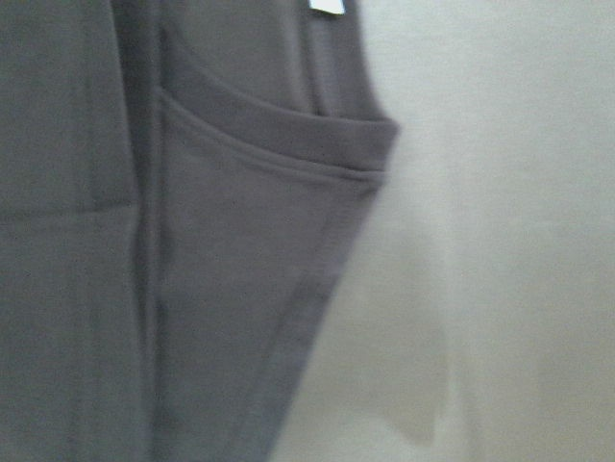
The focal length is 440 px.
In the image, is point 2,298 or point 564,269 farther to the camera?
point 564,269

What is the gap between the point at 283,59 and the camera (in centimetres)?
16.9

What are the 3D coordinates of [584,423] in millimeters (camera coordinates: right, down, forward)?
(111, 78, 178)

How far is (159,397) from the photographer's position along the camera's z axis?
0.518ft

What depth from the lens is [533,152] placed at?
18.0cm

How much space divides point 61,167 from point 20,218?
0.073 feet

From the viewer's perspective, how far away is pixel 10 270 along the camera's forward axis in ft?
0.506

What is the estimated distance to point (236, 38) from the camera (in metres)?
0.167

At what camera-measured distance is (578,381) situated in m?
0.178

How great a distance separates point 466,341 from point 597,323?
5.7cm

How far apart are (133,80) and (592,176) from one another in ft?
0.606

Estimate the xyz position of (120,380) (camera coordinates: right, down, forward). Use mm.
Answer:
(-66, 53, 155)

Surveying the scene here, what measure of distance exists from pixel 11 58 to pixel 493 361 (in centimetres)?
21.1

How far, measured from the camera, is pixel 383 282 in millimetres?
170

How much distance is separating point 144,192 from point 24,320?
6.0 centimetres

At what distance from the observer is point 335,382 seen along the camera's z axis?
167mm

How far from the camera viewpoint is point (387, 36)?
0.174m

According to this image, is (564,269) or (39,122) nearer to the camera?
(39,122)

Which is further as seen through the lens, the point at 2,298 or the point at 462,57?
the point at 462,57

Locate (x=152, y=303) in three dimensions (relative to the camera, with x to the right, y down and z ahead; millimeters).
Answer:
(-56, 26, 158)

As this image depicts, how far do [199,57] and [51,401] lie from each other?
5.26 inches
